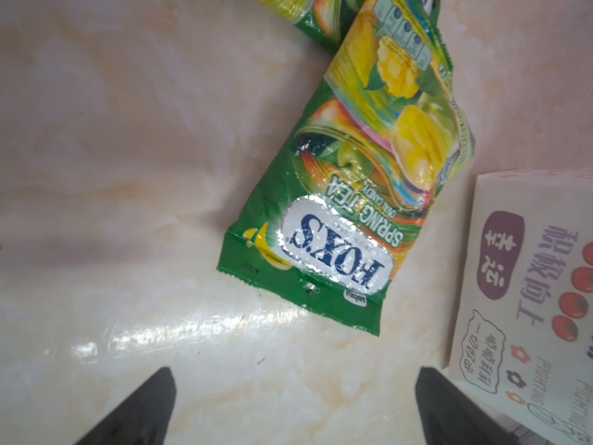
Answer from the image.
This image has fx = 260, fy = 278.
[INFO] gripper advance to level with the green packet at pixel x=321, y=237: 7.4 centimeters.
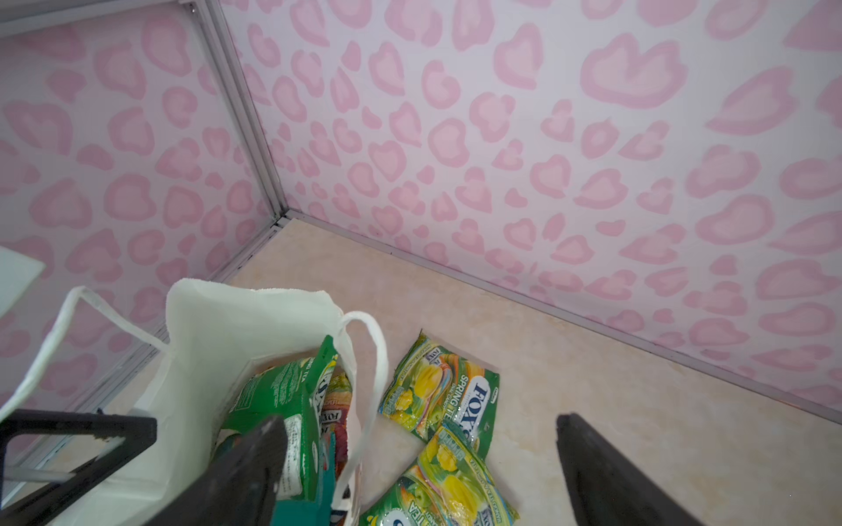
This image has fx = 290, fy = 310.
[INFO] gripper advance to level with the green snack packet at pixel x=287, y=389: 14.8 centimeters.
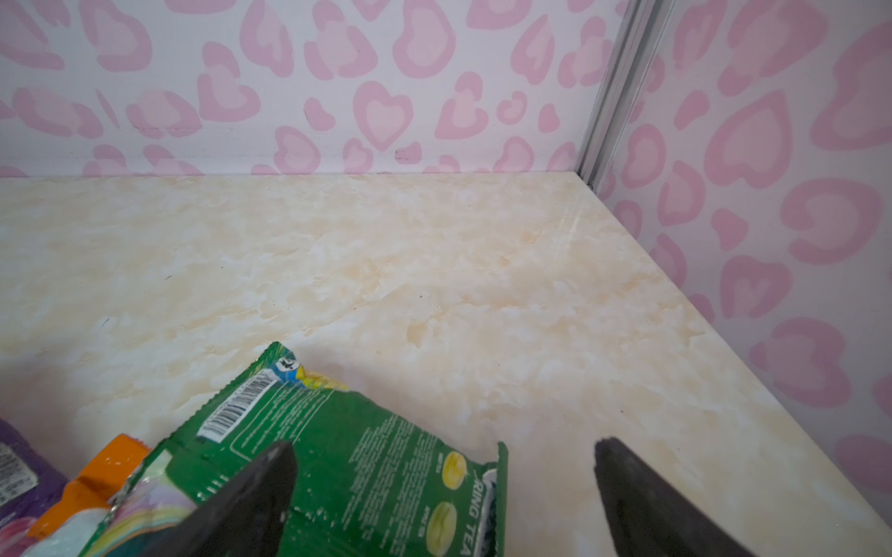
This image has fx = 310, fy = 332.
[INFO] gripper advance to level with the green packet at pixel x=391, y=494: 1.6 centimeters.
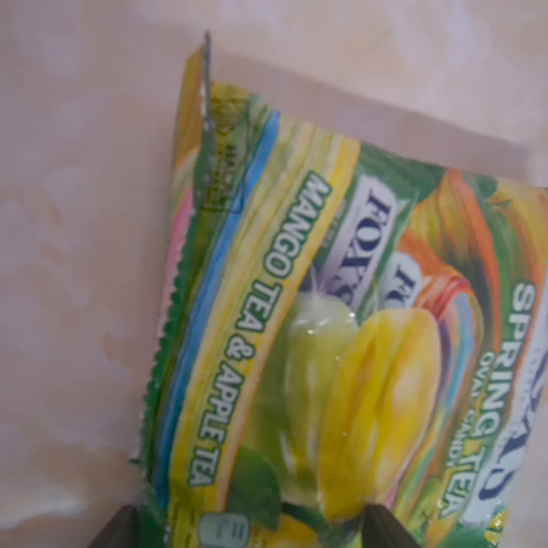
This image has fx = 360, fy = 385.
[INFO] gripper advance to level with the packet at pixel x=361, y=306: 0.7 centimeters.
